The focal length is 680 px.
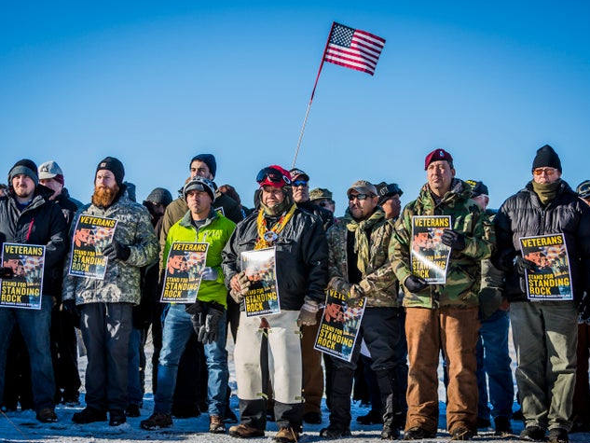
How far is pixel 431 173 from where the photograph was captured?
686 centimetres

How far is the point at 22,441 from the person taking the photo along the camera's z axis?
5899 millimetres

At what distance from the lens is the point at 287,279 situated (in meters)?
6.82

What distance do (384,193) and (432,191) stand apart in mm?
1695

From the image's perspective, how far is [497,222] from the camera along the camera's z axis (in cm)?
707

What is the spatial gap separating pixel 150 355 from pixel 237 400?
24.4ft

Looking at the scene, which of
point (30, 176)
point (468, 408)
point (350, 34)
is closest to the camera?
point (468, 408)

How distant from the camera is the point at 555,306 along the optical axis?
6632mm

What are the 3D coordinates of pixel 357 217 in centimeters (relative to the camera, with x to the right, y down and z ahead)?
(68, -4, 742)

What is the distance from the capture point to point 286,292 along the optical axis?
682cm

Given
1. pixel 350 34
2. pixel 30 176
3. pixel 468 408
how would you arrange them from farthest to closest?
pixel 350 34 → pixel 30 176 → pixel 468 408

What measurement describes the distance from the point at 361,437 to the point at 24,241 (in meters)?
4.18

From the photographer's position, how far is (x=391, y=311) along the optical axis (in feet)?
23.0

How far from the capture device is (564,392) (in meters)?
6.46

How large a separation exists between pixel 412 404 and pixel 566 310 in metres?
1.75

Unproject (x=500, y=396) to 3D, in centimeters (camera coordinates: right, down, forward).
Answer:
(224, 192, 741)

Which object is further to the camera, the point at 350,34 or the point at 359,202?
the point at 350,34

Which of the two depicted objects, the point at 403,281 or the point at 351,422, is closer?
the point at 403,281

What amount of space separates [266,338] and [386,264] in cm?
145

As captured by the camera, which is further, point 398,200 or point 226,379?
point 398,200

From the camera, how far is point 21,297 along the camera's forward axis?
7247 millimetres

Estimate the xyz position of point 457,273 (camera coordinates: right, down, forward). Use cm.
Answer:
(158, 51, 659)

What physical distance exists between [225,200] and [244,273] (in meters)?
1.94
